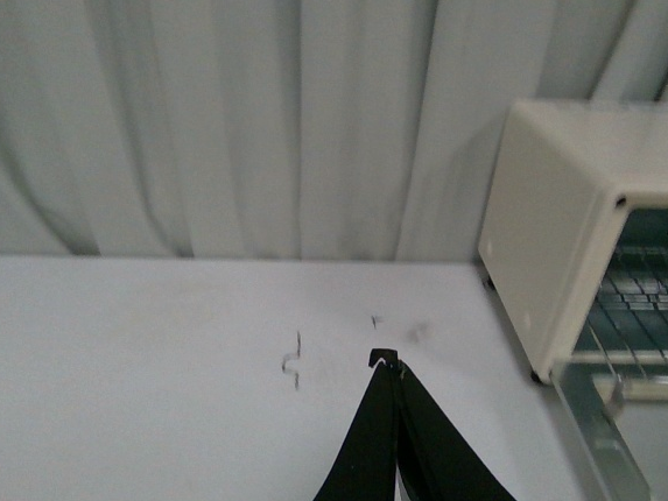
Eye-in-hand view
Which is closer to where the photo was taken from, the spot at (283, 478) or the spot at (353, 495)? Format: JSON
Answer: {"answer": "spot at (353, 495)"}
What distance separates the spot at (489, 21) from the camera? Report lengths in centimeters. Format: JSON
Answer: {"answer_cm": 39.9}
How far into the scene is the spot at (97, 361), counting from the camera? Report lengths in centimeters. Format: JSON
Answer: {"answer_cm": 42.7}
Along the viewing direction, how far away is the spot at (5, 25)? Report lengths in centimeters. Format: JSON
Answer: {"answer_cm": 41.6}
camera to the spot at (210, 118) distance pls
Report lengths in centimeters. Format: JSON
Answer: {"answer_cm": 45.1}
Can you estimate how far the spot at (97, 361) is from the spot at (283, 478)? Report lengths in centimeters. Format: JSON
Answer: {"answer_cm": 21.6}
